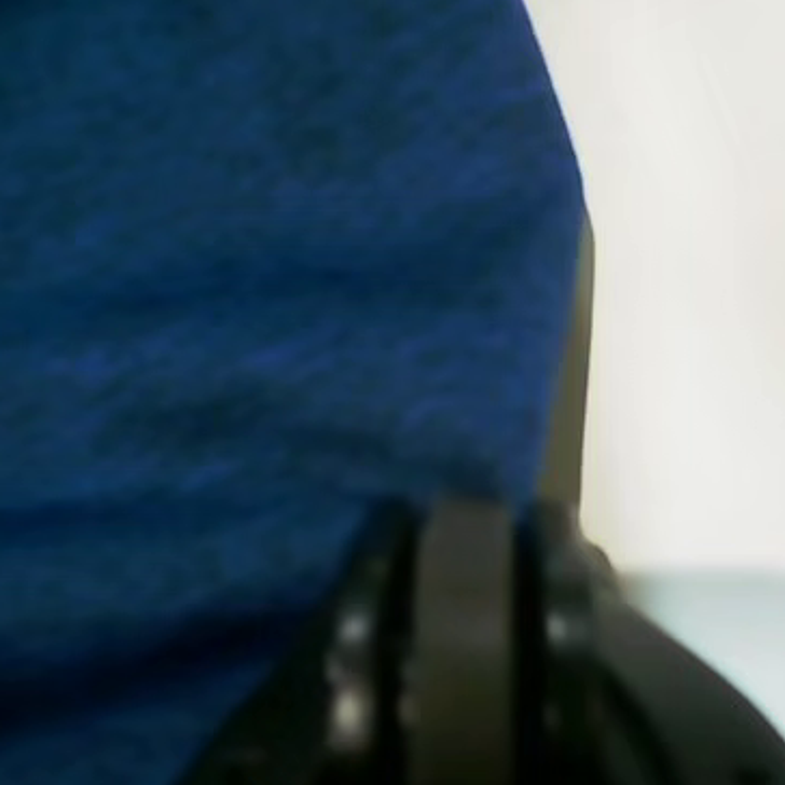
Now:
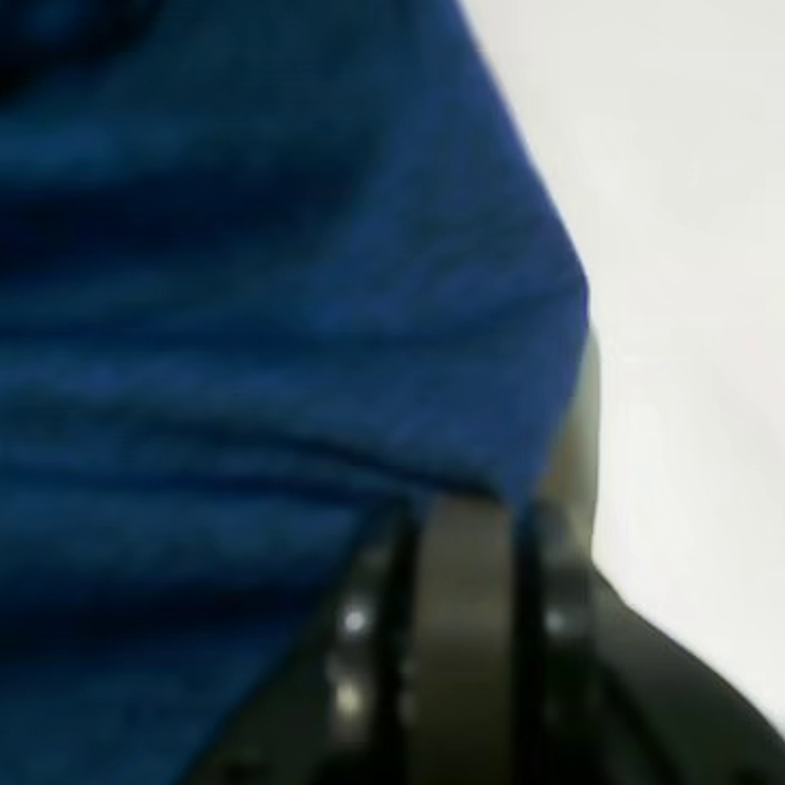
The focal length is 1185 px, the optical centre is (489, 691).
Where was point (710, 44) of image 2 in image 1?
out of view
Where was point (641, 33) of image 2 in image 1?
out of view
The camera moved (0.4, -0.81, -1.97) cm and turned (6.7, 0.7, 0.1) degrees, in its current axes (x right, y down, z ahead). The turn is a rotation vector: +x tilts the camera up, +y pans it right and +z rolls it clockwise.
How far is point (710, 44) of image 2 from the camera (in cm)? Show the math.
Match in image 1: out of view, so can't triangulate
Depth: about 15.2 cm
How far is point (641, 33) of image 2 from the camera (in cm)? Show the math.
Match in image 1: out of view, so can't triangulate
Depth: about 15.2 cm
